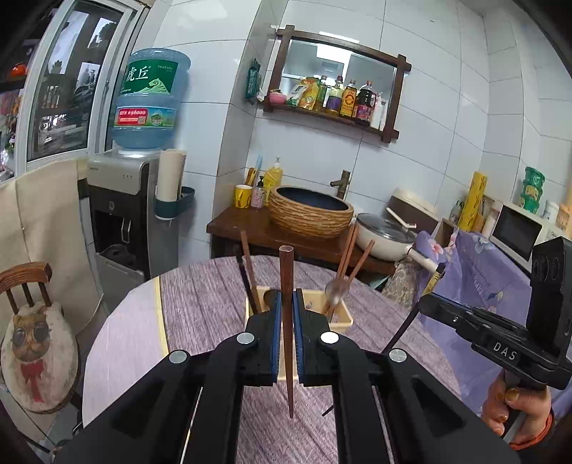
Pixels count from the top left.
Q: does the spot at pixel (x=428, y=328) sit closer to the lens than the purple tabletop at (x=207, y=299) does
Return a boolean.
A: False
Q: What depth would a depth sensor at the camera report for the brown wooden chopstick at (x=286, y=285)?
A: 117 mm.
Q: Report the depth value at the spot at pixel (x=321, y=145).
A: The spot at pixel (x=321, y=145) sits about 1095 mm away.
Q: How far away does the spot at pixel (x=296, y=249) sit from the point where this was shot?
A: 828 mm from the camera.
